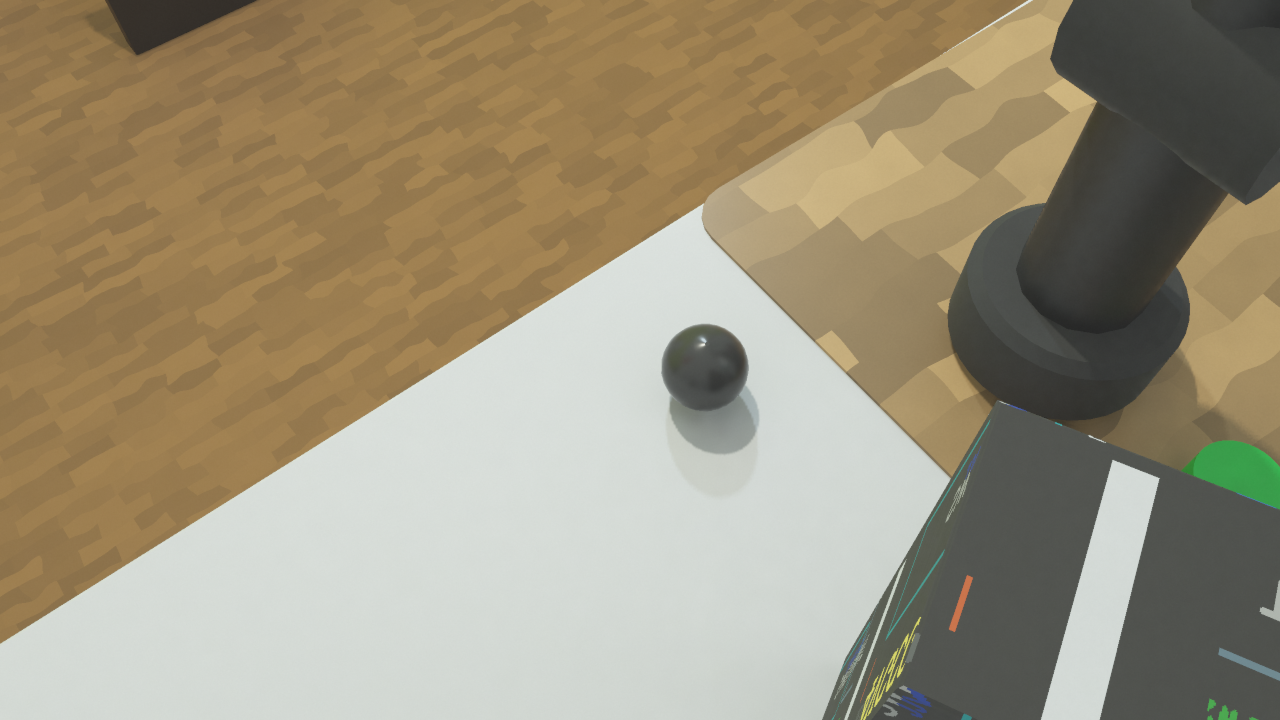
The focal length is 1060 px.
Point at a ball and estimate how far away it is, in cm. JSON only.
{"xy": [704, 367], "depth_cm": 34.8}
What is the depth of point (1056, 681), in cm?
16.0
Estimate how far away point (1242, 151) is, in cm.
25.0
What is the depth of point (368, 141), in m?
1.425
